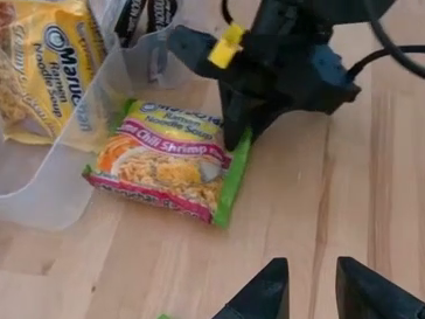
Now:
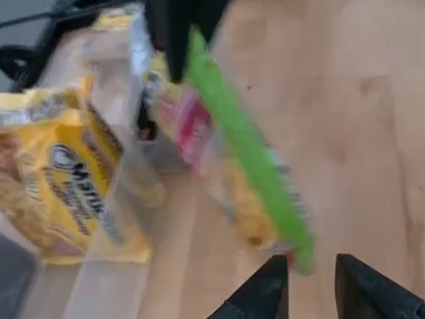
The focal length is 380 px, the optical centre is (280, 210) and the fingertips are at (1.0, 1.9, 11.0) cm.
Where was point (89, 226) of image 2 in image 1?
[63, 108]
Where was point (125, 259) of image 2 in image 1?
[86, 149]
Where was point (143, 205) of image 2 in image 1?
[111, 107]
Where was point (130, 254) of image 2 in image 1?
[92, 144]
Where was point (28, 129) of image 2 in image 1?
[28, 4]
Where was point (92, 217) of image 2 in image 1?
[69, 101]
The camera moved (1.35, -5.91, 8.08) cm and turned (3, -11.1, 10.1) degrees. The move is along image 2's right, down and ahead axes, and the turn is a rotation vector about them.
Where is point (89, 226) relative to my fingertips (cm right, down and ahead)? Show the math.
Match in image 1: (63, 108)
Lens distortion: small
With the camera's turn undone = (63, 108) rotated by (-3, 11.1, -10.1) degrees = (142, 166)
Parallax in y = 166 - 226 = -60 px
Pixels from centre = 166 - 210 = -44 px
Depth = (focal length * move down - pixels from centre * move ahead) / parallax = (380 * (-5.91) - (-44) * 8.08) / (-60) = (-2245.8 - (-355.52)) / (-60) = -1890.28 / (-60) = 31.5 cm
Right of the camera ~ -16.0 cm
Down from the camera ~ 1.3 cm
Offset = (right, down, depth) - fingertips = (-16.0, 1.3, 31.5) - (1.0, 1.9, 11.0) = (-17.0, -0.6, 20.5) cm
Between the fingers? no
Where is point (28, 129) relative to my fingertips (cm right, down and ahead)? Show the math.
Match in image 1: (28, 4)
Lens distortion: small
With the camera's turn undone = (28, 4) rotated by (-3, 11.1, -10.1) degrees = (101, 84)
Parallax in x = 101 - 28 = 73 px
Pixels from centre = 101 - 280 = -179 px
Depth = (focal length * move right - pixels from centre * move ahead) / parallax = (380 * 1.35 - (-179) * 8.08) / 73 = (513 - (-1446.32)) / 73 = 1959.32 / 73 = 26.8 cm
Right of the camera ~ -18.0 cm
Down from the camera ~ -5.8 cm
Offset = (right, down, depth) - fingertips = (-18.0, -5.8, 26.8) - (1.0, 1.9, 11.0) = (-19.0, -7.7, 15.8) cm
Between the fingers? no
